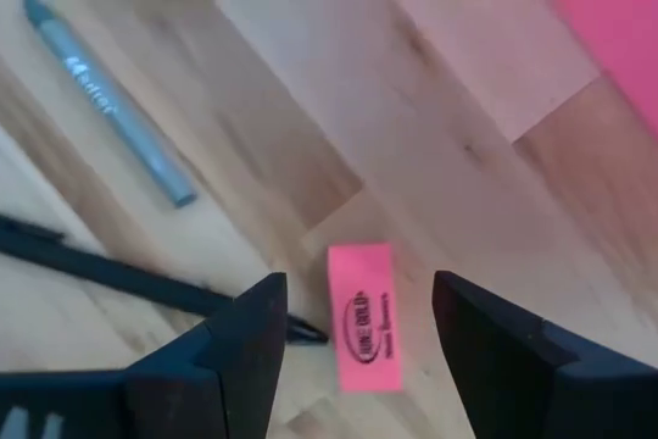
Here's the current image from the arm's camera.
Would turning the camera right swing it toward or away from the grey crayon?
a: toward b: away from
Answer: b: away from
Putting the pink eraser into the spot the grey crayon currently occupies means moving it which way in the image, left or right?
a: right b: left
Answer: b: left
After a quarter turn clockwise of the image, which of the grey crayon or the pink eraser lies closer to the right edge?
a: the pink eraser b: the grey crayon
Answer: b: the grey crayon
